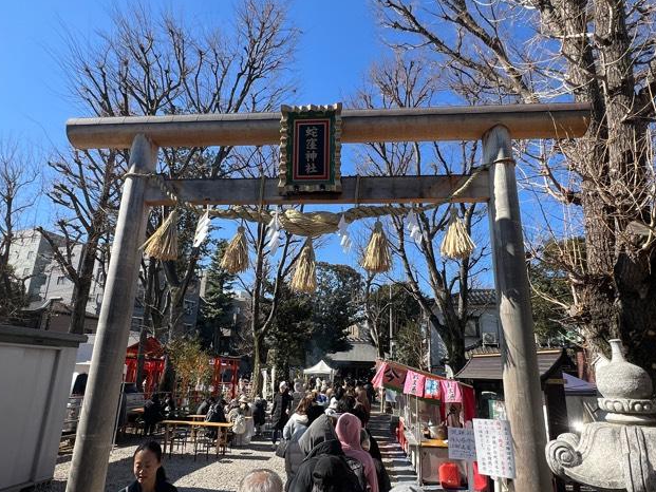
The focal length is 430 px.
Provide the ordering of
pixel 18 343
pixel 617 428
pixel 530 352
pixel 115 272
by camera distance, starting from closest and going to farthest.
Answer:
pixel 617 428 < pixel 530 352 < pixel 115 272 < pixel 18 343

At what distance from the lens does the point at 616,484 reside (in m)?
2.25

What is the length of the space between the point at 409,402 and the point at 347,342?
87.3 ft

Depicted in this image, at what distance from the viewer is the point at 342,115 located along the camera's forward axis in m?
4.78

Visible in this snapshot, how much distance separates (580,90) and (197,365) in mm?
15153

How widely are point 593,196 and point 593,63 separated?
1707mm

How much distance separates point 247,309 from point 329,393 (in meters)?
19.7

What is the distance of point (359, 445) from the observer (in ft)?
13.0

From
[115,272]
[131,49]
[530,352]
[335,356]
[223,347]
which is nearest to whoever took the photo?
[530,352]

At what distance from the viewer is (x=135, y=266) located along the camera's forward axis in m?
4.75

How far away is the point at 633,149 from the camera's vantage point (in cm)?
427

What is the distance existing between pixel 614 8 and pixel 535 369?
3917 mm

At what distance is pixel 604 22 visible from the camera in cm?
490

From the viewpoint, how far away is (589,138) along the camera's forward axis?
4.50 m

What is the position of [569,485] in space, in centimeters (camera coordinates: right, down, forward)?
(477, 472, 844)

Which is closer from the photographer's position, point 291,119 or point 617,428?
point 617,428

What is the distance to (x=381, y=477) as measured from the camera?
163 inches

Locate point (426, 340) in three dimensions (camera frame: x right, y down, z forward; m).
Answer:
(6.33, 6.10, 27.64)

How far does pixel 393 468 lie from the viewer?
1011cm

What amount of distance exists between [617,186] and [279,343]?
27723 millimetres

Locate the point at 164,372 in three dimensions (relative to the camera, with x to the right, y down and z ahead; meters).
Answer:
(-6.37, 4.91, 16.70)

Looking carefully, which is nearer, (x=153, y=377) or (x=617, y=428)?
(x=617, y=428)

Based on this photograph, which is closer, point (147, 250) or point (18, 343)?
point (147, 250)
